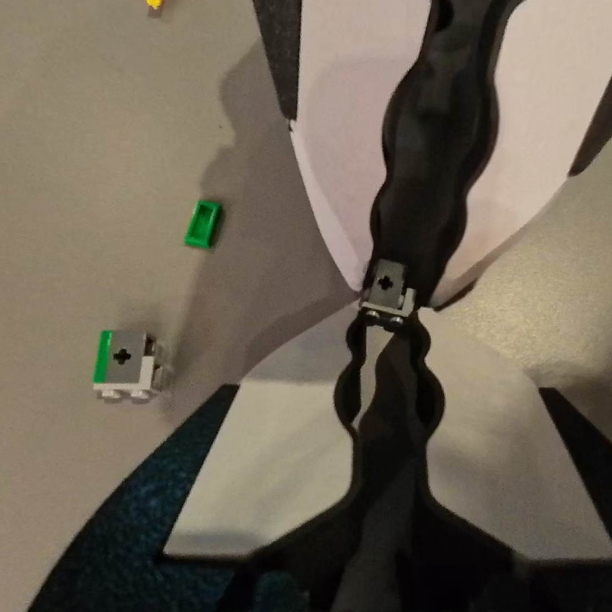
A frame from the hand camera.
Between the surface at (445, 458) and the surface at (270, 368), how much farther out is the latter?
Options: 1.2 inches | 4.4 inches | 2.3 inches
1.2 inches
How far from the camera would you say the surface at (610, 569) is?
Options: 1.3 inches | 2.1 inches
2.1 inches
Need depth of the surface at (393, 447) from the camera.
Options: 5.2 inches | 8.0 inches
5.2 inches
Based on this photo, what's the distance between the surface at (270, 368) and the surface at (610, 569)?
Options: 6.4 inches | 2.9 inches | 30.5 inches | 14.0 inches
2.9 inches
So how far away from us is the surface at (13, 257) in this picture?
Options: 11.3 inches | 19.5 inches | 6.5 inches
6.5 inches
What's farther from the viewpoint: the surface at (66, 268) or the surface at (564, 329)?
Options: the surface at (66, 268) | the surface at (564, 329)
the surface at (66, 268)
